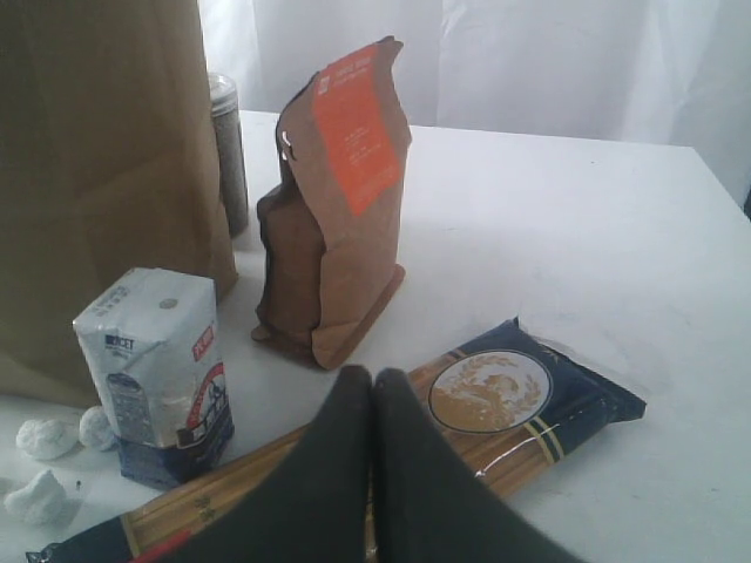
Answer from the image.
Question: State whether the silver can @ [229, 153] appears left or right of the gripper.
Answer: Left.

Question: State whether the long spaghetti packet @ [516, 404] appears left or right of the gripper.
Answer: Right.

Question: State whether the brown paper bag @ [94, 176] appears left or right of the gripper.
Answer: Left.

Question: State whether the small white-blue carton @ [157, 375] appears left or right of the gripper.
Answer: Left.

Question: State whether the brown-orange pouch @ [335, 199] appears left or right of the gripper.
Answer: Left.

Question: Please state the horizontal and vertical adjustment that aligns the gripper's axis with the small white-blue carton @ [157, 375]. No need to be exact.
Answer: Left by 9 cm, then down by 6 cm.

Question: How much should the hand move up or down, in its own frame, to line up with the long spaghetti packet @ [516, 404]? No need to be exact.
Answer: Down by 11 cm.

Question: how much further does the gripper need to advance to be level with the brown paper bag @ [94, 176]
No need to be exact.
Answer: 18 cm.

